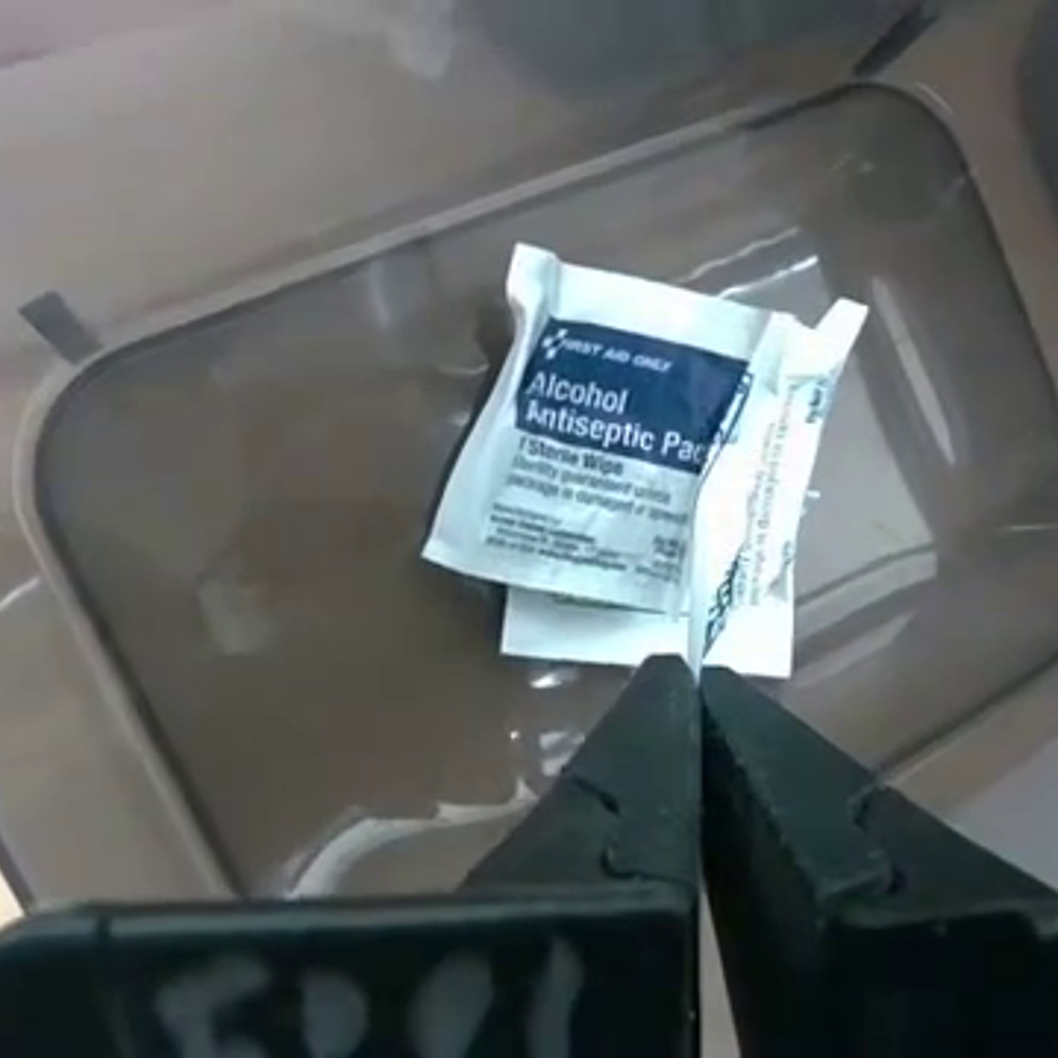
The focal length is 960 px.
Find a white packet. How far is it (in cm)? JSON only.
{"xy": [571, 489], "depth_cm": 14.3}
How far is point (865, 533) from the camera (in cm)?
17.8
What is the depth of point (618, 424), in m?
0.14
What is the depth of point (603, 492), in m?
0.14
